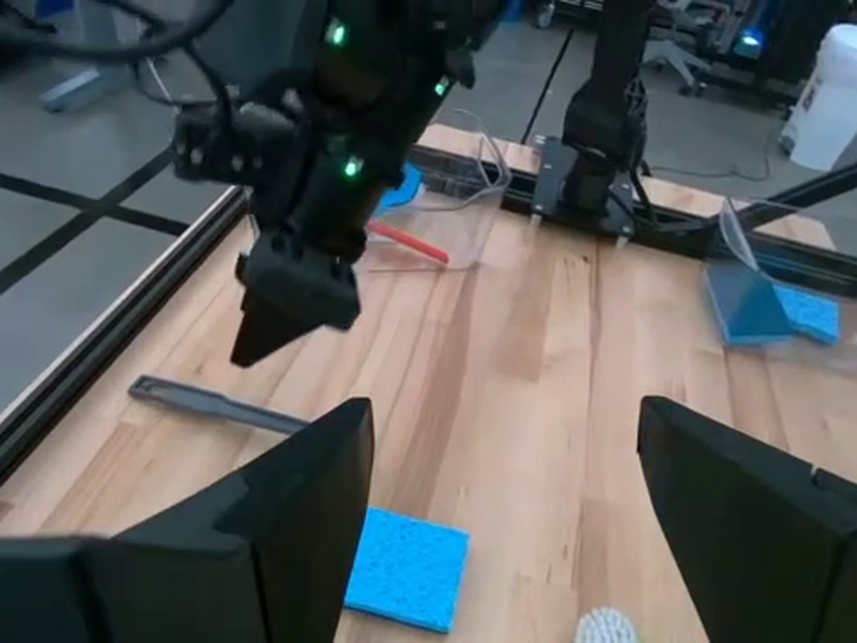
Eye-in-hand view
Query: how far left or right do the fingers have to go to be in line with the blue sponge at pixel [404, 588]
Tell me briefly.
Result: Should be 4.4 centimeters to the left.
Query: What's the along-axis gap between the gripper tips and the blue sponge at pixel [404, 588]? Tell me briefly.
Result: Looks like 18.3 centimeters.
Query: Up or down, and how much, to bring the fingers in line with the blue sponge at pixel [404, 588] in the wrist camera picture? Tell me briefly.
Result: You need 21.8 centimeters down.
